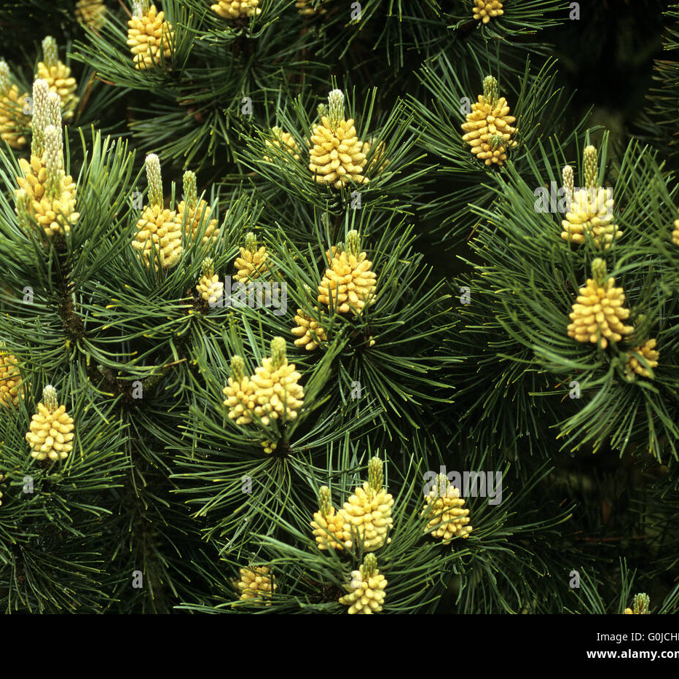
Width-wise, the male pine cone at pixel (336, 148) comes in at 26mm.
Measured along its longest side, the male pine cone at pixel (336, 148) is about 48mm.
